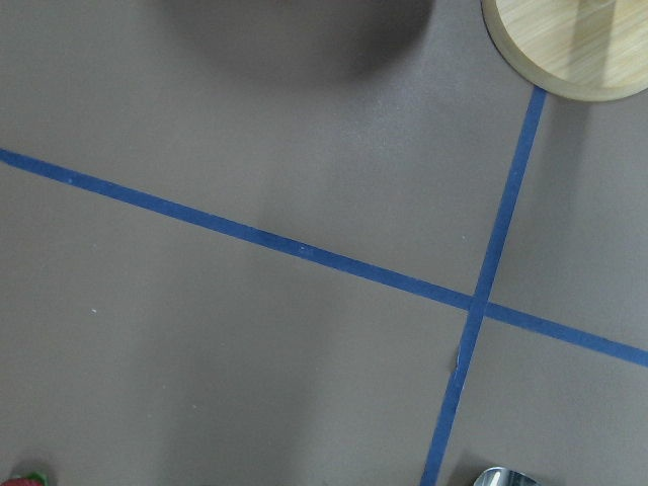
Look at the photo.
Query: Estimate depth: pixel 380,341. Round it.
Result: 12in
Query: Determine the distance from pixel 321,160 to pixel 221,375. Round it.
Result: 6in
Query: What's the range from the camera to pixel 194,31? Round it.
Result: 13in
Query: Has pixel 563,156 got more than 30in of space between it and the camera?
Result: no
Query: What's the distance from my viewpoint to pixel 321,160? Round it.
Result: 13in
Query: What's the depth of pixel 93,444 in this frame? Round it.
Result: 12in
